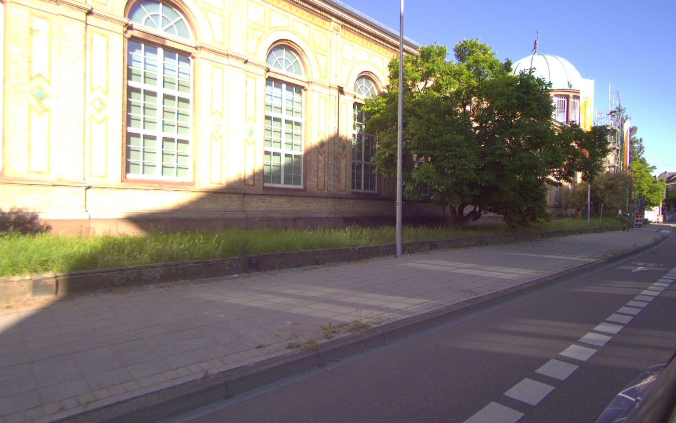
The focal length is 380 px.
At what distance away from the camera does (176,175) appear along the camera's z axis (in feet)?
40.9

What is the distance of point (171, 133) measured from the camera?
12.3m

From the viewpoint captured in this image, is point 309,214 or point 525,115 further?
point 309,214

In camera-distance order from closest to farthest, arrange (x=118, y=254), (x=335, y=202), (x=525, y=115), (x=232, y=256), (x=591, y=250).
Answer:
(x=118, y=254), (x=232, y=256), (x=525, y=115), (x=591, y=250), (x=335, y=202)

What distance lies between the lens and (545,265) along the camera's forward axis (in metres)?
9.92

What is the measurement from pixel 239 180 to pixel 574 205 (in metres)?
40.5

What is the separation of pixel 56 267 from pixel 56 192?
5708 mm

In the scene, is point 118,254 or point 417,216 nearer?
point 118,254

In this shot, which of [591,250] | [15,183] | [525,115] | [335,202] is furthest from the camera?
[335,202]

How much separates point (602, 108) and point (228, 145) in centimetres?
4618

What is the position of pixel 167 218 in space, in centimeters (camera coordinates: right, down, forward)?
(-537, 22, 1169)

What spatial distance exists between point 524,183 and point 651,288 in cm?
1118

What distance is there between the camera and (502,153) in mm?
13513

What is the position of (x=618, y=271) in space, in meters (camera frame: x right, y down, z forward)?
(7.39, 1.51, 10.14)

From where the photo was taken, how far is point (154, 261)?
644 centimetres

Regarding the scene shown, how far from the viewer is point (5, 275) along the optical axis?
4.91 metres

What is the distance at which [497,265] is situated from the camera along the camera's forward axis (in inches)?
377

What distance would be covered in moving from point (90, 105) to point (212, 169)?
3928 millimetres

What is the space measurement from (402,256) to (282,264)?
3681 mm

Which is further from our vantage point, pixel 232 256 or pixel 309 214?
pixel 309 214

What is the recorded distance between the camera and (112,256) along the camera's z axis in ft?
20.6

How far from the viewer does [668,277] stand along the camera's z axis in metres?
9.26

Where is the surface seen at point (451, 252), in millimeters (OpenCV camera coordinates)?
(3388, 1180, 11328)
